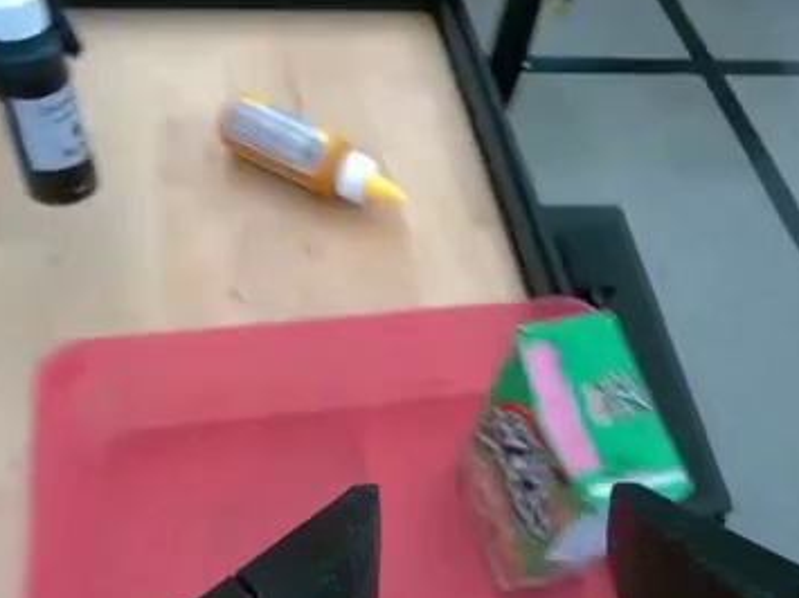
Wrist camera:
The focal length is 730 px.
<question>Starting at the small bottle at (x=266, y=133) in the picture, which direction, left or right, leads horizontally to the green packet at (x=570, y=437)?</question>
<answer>Right</answer>
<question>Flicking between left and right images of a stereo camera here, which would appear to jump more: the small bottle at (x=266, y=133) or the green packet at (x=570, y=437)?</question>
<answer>The green packet</answer>
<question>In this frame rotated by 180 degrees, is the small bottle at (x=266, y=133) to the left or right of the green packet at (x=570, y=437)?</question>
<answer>Right</answer>
